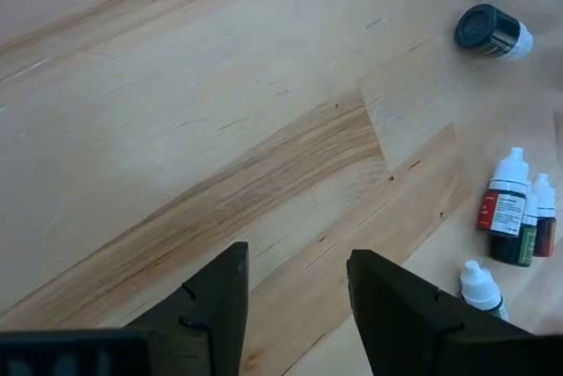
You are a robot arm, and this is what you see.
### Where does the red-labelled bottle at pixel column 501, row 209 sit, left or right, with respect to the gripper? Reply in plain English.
To reach the red-labelled bottle at pixel column 501, row 209, the hand has to go right.

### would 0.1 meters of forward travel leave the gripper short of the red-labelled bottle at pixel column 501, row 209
No.

